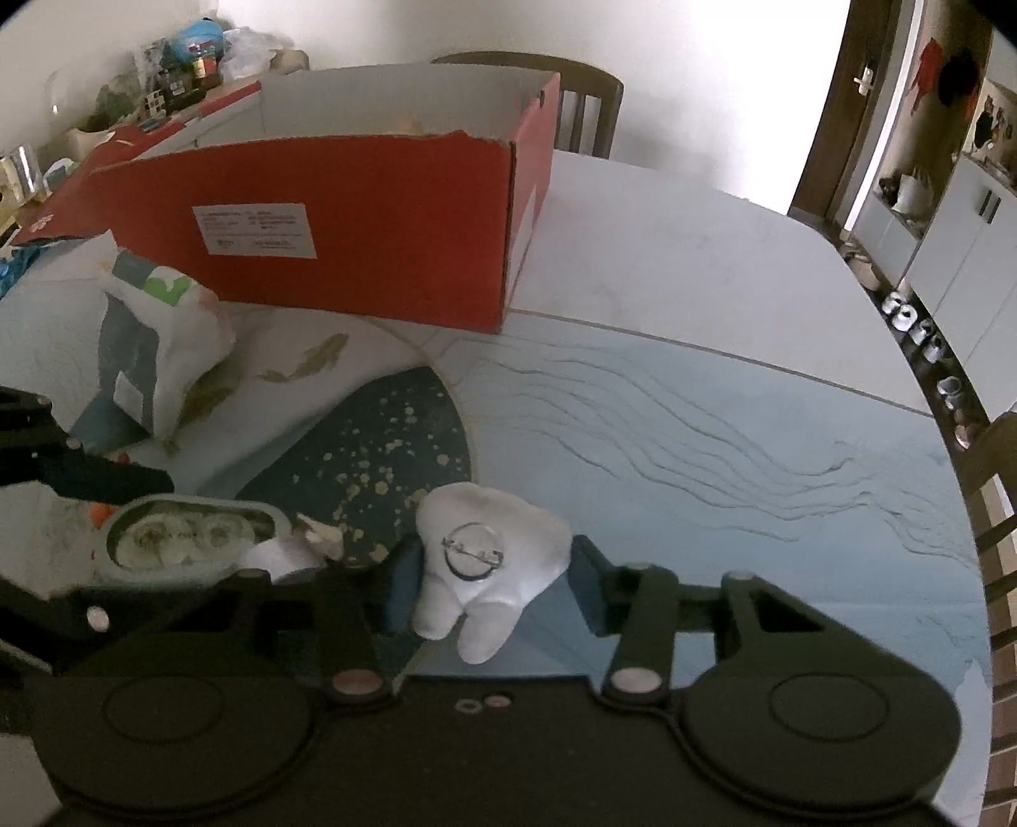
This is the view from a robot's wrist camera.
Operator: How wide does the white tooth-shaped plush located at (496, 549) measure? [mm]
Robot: 37
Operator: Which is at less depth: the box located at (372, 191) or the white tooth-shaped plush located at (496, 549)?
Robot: white tooth-shaped plush
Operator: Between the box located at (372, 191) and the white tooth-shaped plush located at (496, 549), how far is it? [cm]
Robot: 16.0
